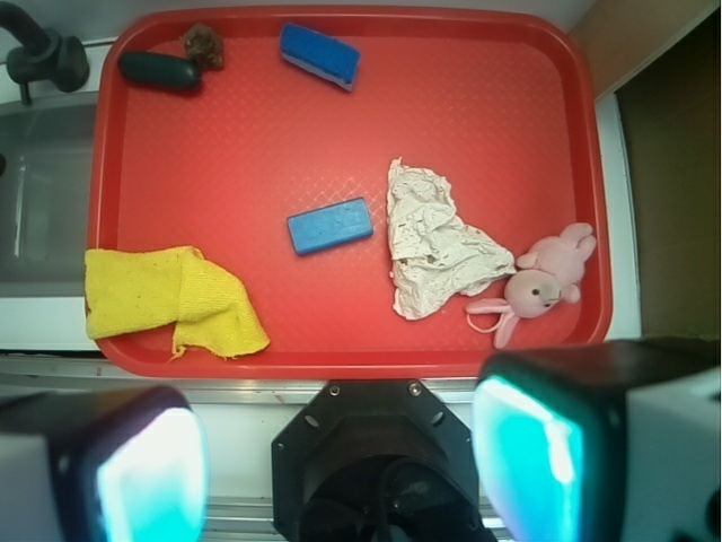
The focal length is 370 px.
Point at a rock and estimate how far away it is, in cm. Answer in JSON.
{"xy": [204, 46], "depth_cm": 30.8}
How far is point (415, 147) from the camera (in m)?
0.322
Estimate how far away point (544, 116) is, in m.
0.330
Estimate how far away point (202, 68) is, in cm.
32.0
